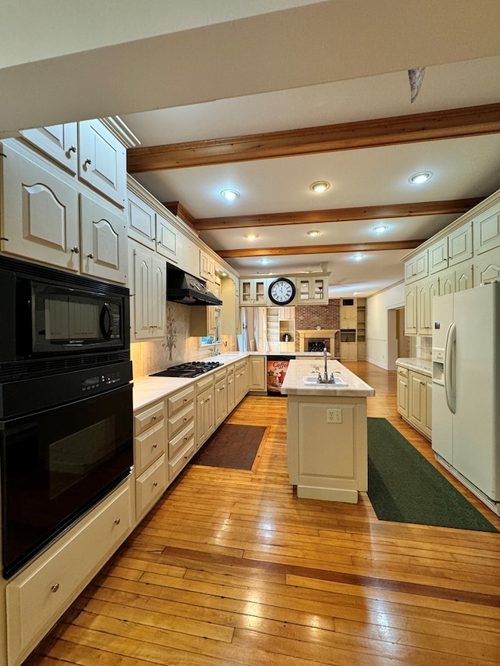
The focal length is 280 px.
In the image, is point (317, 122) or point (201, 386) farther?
point (201, 386)

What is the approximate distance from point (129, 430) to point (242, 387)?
3.59 metres

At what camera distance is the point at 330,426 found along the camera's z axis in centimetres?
227

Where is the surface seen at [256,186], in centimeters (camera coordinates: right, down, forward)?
(7, -152, 293)

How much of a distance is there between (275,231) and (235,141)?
2014 millimetres

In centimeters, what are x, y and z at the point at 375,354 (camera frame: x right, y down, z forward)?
(470, 79, 1053)

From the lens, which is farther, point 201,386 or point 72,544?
point 201,386

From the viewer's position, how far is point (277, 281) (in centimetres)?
620

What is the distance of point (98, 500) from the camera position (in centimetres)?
145

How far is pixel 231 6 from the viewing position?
2.08 feet

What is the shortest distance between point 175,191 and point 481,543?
386cm

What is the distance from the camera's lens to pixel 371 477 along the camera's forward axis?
2631 mm

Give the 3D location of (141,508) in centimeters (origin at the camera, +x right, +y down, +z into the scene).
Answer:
(-72, 117, 187)

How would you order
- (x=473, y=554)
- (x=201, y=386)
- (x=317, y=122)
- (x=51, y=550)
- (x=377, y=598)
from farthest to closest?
1. (x=201, y=386)
2. (x=317, y=122)
3. (x=473, y=554)
4. (x=377, y=598)
5. (x=51, y=550)

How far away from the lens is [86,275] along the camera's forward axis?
142cm

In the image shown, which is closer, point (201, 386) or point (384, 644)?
point (384, 644)

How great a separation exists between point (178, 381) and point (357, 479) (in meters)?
1.73

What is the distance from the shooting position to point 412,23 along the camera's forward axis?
0.63 meters

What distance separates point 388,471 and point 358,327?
9950mm

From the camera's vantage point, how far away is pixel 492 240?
2680 millimetres

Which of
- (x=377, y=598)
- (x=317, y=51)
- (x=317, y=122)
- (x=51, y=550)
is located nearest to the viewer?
(x=317, y=51)

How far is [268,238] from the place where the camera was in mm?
4473

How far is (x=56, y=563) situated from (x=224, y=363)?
2987 millimetres
